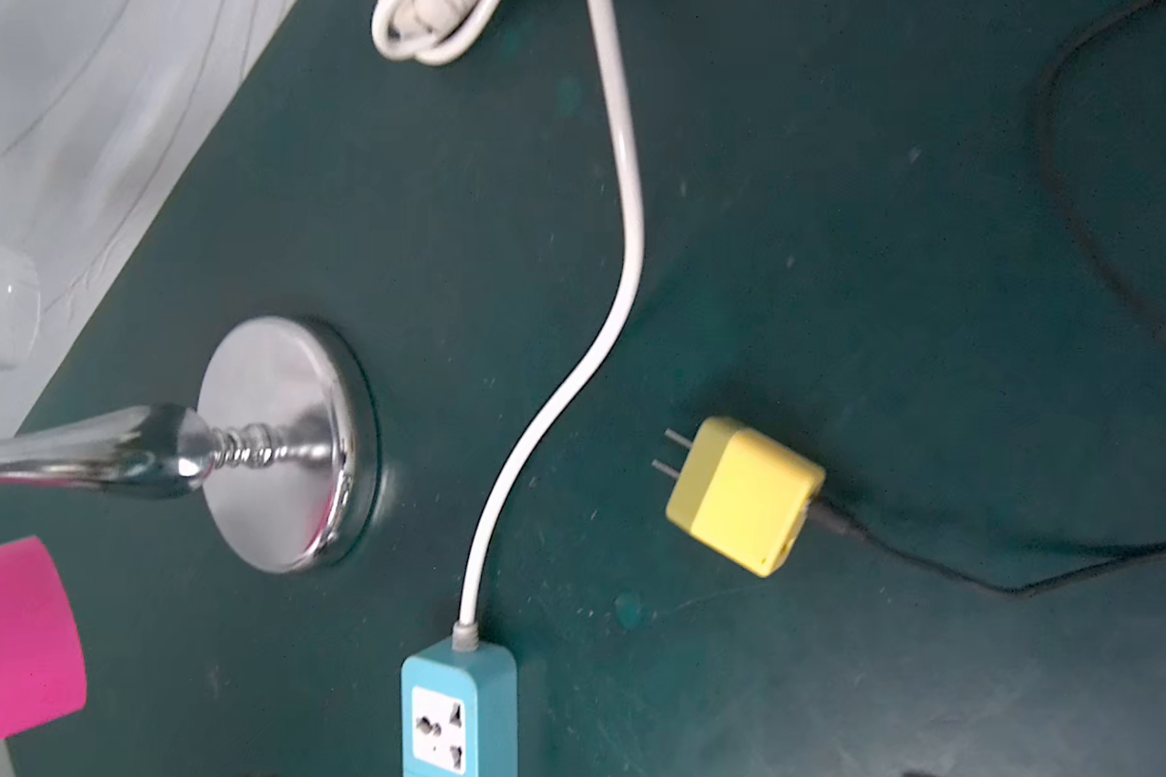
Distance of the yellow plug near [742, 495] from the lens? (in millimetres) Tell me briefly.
From the lens, the yellow plug near [742, 495] is about 235 millimetres away.
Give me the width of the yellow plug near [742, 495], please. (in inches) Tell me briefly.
A gripper closing on the yellow plug near [742, 495] needs an opening of about 2 inches.
